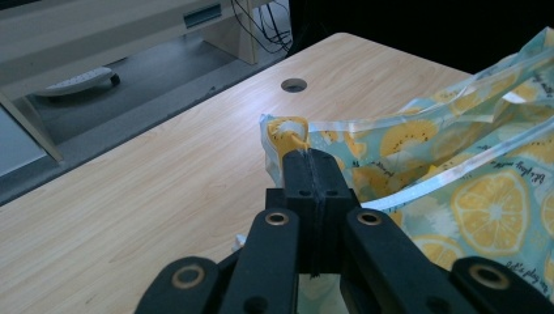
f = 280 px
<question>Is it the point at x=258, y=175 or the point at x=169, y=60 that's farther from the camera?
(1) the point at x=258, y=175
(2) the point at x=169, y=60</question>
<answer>2</answer>
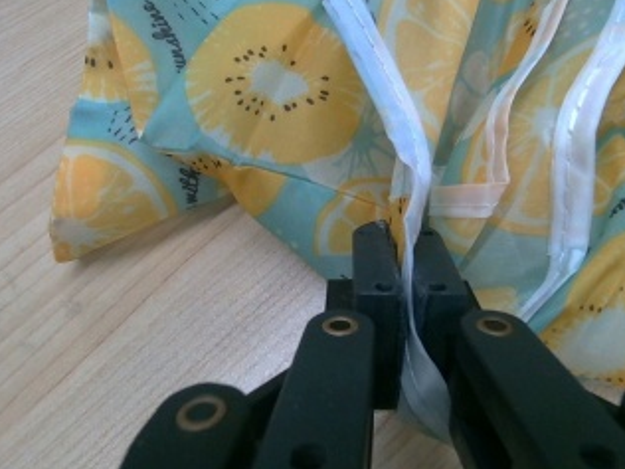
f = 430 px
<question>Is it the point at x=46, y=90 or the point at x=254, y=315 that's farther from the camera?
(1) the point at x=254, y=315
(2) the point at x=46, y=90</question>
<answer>2</answer>
